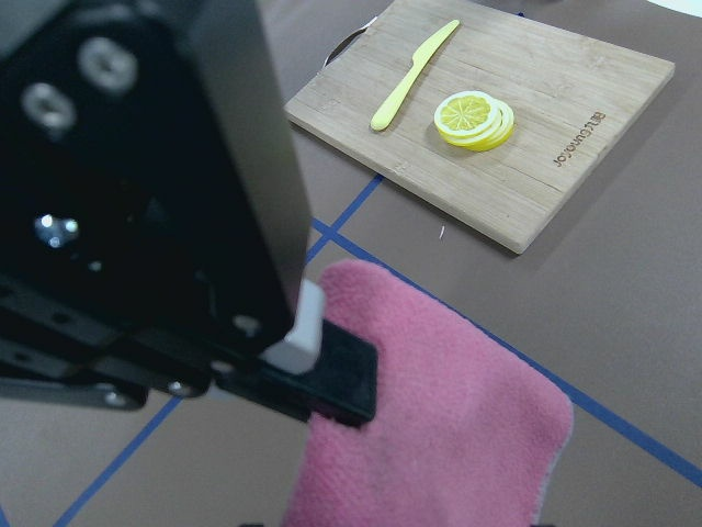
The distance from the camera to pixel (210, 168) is 66 mm.
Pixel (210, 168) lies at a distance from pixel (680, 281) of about 420 mm.
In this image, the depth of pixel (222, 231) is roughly 75 mm.
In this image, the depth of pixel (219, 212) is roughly 72 mm.
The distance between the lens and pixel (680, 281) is 387 mm.
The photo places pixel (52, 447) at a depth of 477 mm.
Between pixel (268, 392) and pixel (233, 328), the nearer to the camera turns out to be pixel (233, 328).
